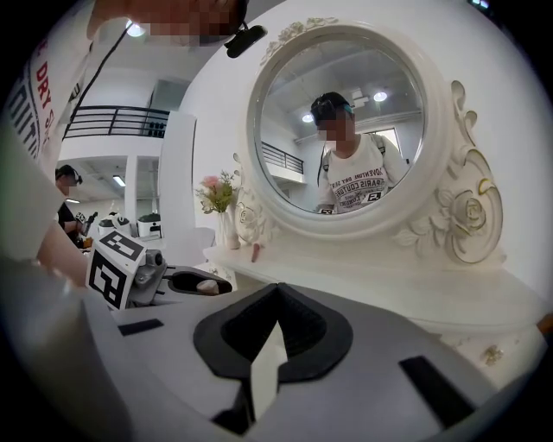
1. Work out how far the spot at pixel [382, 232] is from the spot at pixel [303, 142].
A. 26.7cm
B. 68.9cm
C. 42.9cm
A. 26.7cm
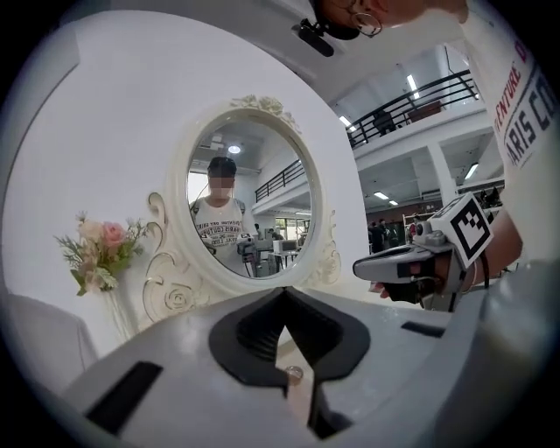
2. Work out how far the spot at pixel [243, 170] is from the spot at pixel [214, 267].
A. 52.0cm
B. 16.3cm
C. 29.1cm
C. 29.1cm
